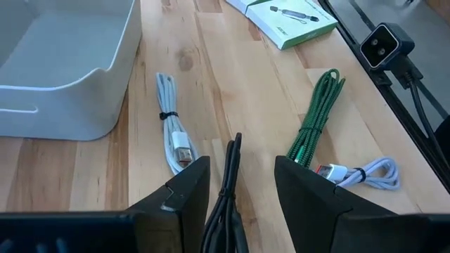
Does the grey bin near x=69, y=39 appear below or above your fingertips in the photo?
In the photo, the grey bin near x=69, y=39 is above the fingertips.
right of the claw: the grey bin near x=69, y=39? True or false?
False.
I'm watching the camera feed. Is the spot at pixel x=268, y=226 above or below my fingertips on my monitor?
The spot at pixel x=268, y=226 appears below the fingertips in the 2D image.
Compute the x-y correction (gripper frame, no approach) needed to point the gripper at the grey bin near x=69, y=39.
You'd move 19.8 cm left and 6.4 cm up.
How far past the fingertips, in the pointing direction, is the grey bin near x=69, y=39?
Looks like 19.0 cm.
